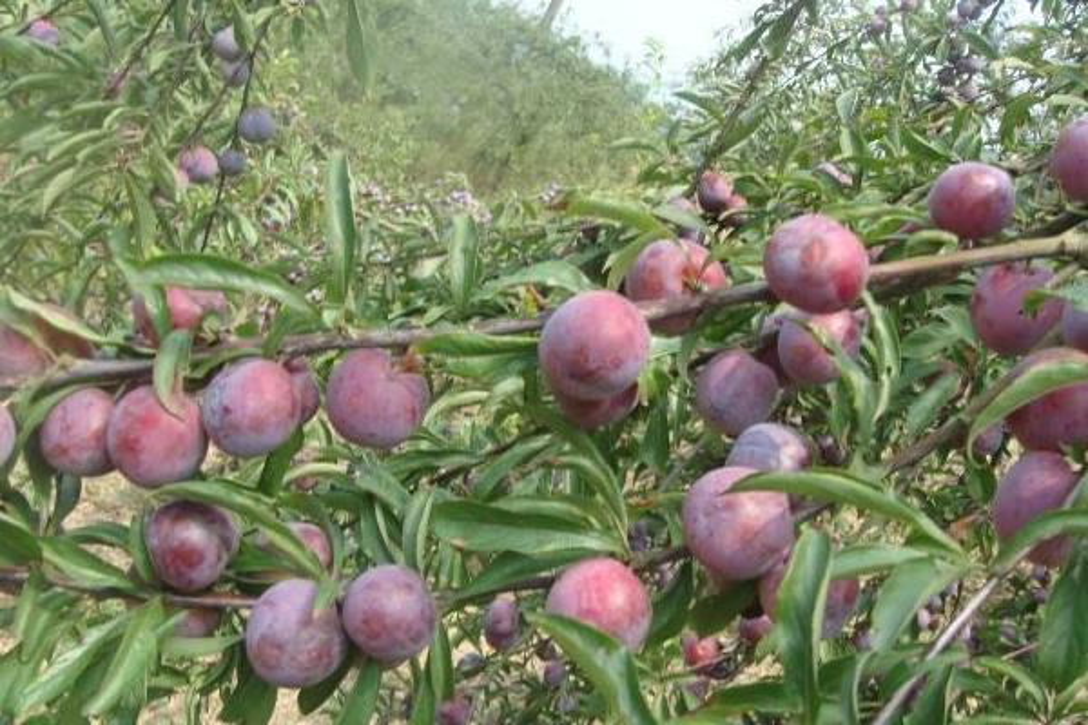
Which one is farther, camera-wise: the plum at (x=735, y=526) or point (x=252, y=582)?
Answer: Point (x=252, y=582) sits farther back.
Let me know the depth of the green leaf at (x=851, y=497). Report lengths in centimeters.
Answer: Its depth is about 68.7 cm.
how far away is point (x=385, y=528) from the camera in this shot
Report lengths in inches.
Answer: Somewhere near 35.0 in.
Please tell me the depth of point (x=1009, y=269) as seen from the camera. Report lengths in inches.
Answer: Estimated at 30.8 in.
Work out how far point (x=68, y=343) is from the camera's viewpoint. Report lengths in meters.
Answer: I'd say 0.825 m.
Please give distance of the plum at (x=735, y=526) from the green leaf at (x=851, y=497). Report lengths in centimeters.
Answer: Just about 6.0 cm.
